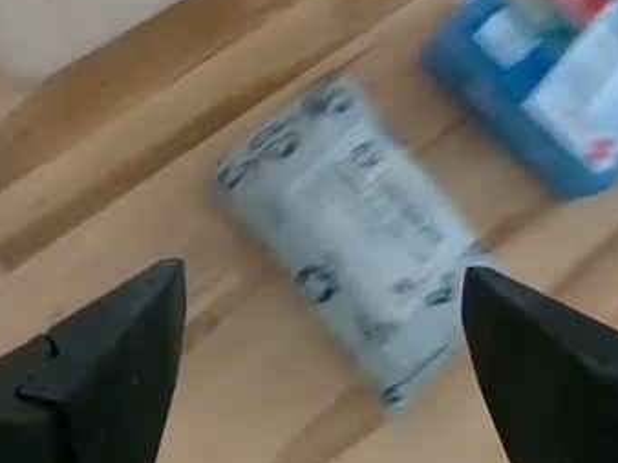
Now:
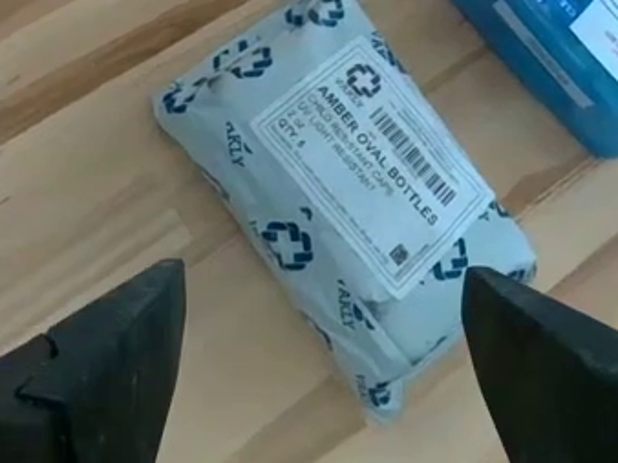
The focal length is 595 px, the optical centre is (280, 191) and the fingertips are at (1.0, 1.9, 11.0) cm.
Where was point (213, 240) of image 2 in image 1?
[256, 283]
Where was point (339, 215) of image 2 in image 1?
[353, 259]
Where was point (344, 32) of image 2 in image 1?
[351, 117]
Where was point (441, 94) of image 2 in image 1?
[430, 157]
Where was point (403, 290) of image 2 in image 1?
[406, 313]
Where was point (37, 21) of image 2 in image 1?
[117, 118]
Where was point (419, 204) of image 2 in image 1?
[414, 247]
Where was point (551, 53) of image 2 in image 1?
[513, 122]
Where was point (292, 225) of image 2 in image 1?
[319, 269]
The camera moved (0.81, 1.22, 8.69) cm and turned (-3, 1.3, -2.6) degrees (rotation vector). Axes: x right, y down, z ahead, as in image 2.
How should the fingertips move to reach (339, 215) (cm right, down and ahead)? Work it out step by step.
Match in image 1: (353, 259)
Lens distortion: small, but the point shifts too little to triangulate reliably
Estimated depth: about 25.7 cm
Right of the camera = (x - centre x) * depth / focal length = (339 - 280) * 25.7 / 595 = 2.5 cm
Down from the camera = (y - centre y) * depth / focal length = (215 - 191) * 25.7 / 595 = 1.0 cm
Offset = (right, down, depth) - fingertips = (2.5, 1.0, 25.7) - (1.0, 1.9, 11.0) = (1.5, -0.9, 14.7) cm
Would closing now pinch that exact spot? no
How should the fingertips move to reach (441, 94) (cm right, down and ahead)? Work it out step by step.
Match in image 1: (430, 157)
Lens distortion: small
Without the rotation = (430, 157) rotated by (3, -1.3, 2.6) degrees = (418, 132)
Parallax in y = 132 - 94 = 38 px
Pixels from centre = 132 - 191 = -59 px
Depth = (focal length * move down - pixels from centre * move ahead) / parallax = (595 * 1.22 - (-59) * 8.69) / 38 = (725.9 - (-512.71)) / 38 = 1238.61 / 38 = 32.6 cm
Right of the camera = (x - centre x) * depth / focal length = (441 - 280) * 32.6 / 595 = 8.8 cm
Down from the camera = (y - centre y) * depth / focal length = (94 - 191) * 32.6 / 595 = -5.3 cm
Offset = (right, down, depth) - fingertips = (8.8, -5.3, 32.6) - (1.0, 1.9, 11.0) = (7.8, -7.2, 21.6) cm
Would closing now pinch that exact spot? no
